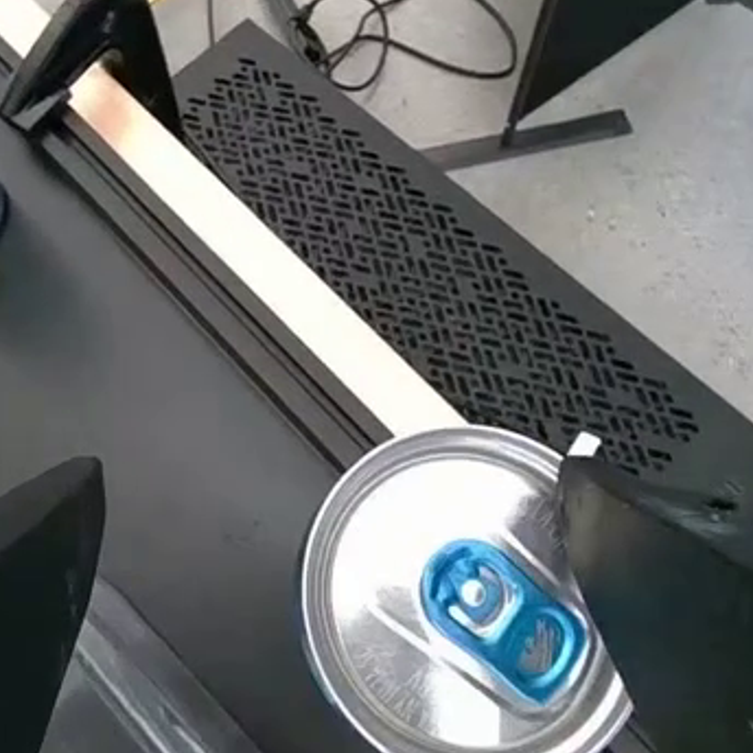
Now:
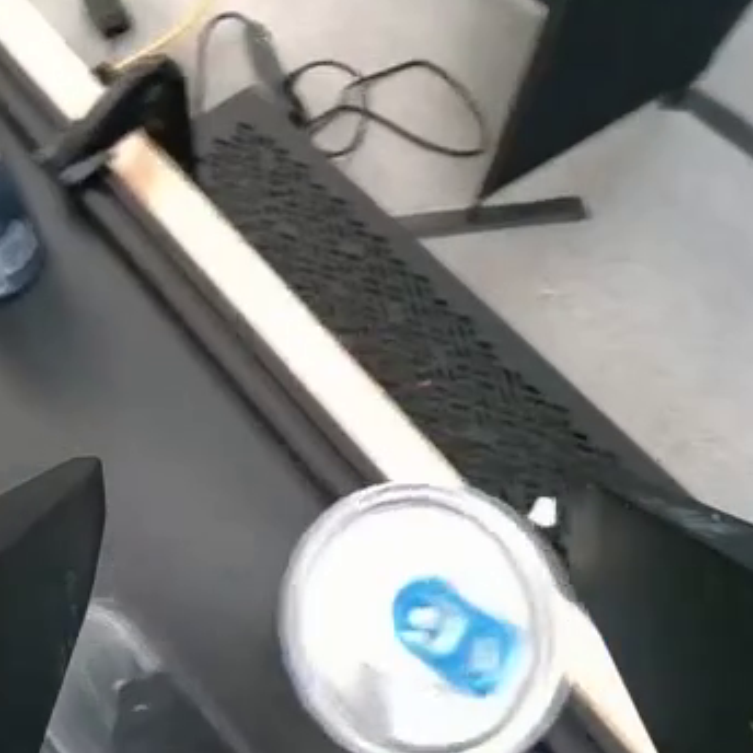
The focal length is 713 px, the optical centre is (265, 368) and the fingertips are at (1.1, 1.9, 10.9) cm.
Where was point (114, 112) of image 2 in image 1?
[62, 45]
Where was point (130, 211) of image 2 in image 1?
[96, 155]
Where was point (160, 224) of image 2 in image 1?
[130, 168]
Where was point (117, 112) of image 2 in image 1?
[65, 45]
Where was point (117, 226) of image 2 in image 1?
[82, 173]
